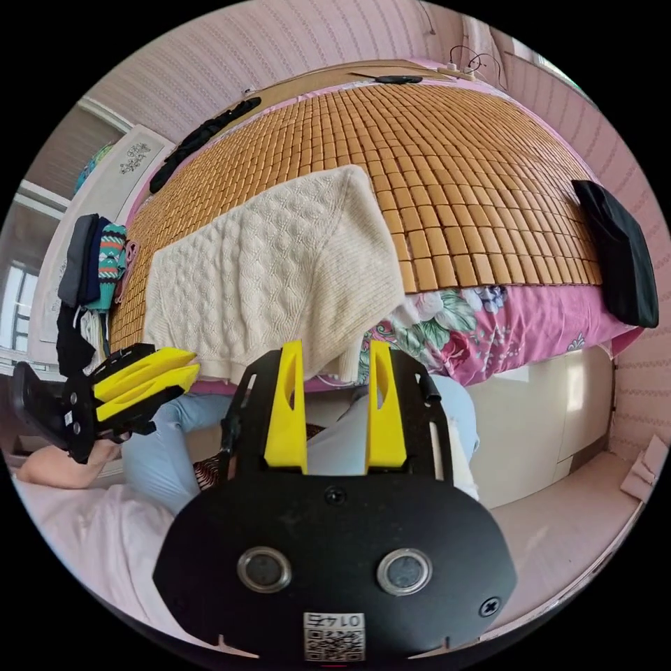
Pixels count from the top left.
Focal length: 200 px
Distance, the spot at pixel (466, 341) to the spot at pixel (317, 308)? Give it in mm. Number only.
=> 155
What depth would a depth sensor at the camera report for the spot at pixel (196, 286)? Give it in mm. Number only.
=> 246
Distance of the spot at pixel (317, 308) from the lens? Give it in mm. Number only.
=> 189
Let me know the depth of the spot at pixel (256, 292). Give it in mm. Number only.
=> 215
